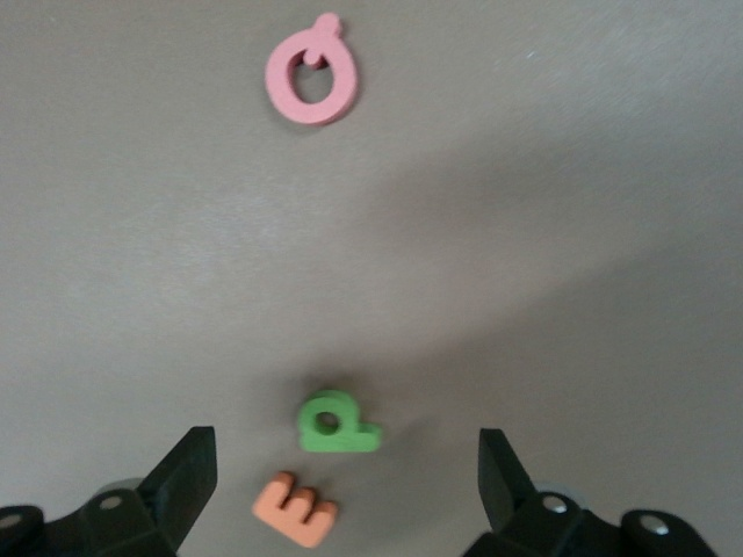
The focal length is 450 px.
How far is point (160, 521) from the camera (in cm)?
11.2
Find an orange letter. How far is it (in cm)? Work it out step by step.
Position in the image: (296, 510)
Edges: (263, 488), (327, 532)
Size in the image = √((327 − 263)² + (532 − 488)²) = 78 px
Physical size ≈ 3.3 cm
Depth = focal length × physical size / size in the image = 450 × 3.3 / 78 = 19.0 cm
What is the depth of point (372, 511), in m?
0.197
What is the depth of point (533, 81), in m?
0.164
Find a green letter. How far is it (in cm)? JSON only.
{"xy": [337, 425], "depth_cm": 19.0}
